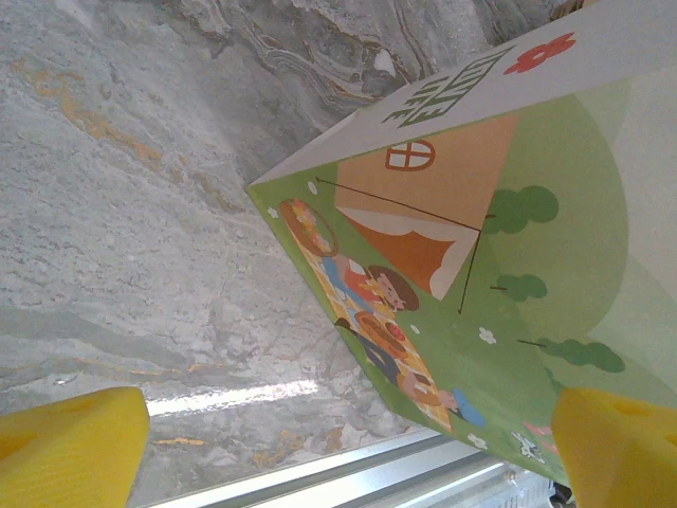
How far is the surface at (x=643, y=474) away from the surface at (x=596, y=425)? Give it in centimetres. It's about 1.2 cm.
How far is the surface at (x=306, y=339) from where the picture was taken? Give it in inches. 11.1 in, roughly.
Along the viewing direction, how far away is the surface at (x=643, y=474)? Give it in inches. Roughly 2.6 in from the viewpoint.
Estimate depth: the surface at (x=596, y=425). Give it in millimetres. Looks like 78 mm.
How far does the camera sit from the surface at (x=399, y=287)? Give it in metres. It's roughly 0.199 m from the lens.
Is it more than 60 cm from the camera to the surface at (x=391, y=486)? no
